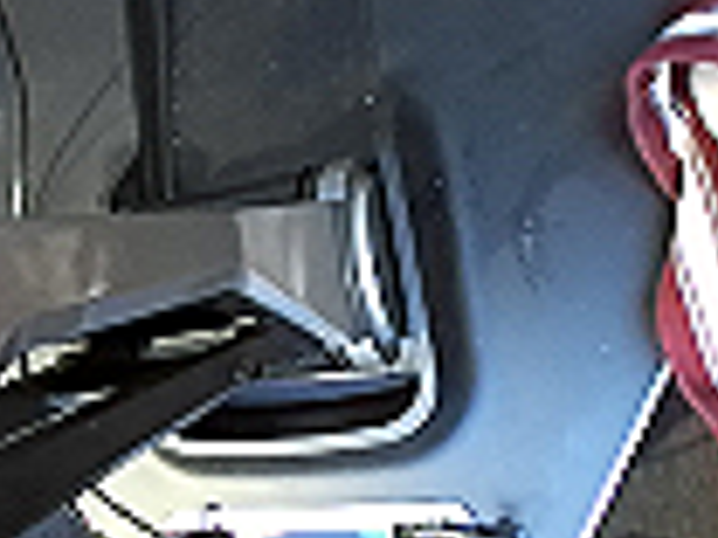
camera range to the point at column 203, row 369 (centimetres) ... 22.2
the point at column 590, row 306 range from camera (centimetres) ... 36.6
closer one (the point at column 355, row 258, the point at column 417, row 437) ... point at column 355, row 258
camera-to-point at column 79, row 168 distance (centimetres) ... 47.3
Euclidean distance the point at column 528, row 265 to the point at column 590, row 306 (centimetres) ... 4.3
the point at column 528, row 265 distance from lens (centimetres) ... 37.6
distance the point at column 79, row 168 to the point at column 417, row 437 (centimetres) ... 33.4
